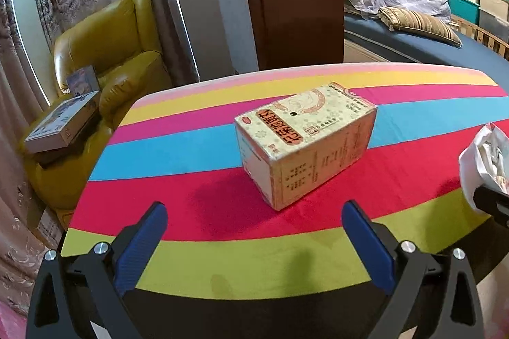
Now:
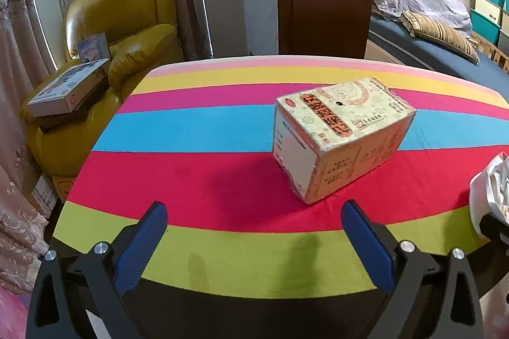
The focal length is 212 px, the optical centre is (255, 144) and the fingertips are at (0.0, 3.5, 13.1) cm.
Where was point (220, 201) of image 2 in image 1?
[202, 216]
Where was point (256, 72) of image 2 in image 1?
[226, 93]
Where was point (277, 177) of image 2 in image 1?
[249, 189]
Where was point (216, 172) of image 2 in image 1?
[196, 190]
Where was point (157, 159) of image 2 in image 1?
[145, 183]
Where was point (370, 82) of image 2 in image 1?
[329, 87]
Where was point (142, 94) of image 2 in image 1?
[128, 125]
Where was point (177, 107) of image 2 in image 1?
[160, 134]
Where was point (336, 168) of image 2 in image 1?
[295, 175]
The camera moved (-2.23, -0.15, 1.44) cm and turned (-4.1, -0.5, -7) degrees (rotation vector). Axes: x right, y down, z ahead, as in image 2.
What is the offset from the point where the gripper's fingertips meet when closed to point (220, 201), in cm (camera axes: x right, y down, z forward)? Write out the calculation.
Same point in image 1: (202, 216)
Lens distortion: too large to triangulate
Depth ≈ 14.2 cm
Right of the camera ≈ -2.4 cm
Down from the camera ≈ 4.0 cm
From the fingertips = (right, down, depth) - fingertips = (-2.4, 4.0, 14.2) - (0.0, 3.5, 13.1) = (-2.4, 0.5, 1.1) cm
Between the fingers? maybe
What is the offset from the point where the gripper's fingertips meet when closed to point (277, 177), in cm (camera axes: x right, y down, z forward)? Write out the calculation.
Same point in image 1: (249, 189)
Lens distortion: small
Corrected for the turn = (249, 189) rotated by (4.1, 0.5, 7) degrees = (246, 172)
Shift in x = 246 - 277 = -31 px
Pixels from centre = 246 - 255 = -9 px
Depth = (focal length · move right - pixels from centre · move ahead) / shift = (212 · (-2.23) - (-9) · 1.44) / (-31) = (-472.76 - (-12.96)) / (-31) = -459.8 / (-31) = 14.8 cm
Right of the camera = (x - centre x) · depth / focal length = (277 - 255) · 14.8 / 212 = 1.5 cm
Down from the camera = (y - centre y) · depth / focal length = (177 - 144) · 14.8 / 212 = 2.3 cm
From the fingertips = (right, down, depth) - fingertips = (1.5, 2.3, 14.8) - (0.0, 3.5, 13.1) = (1.5, -1.2, 1.7) cm
Between the fingers? no
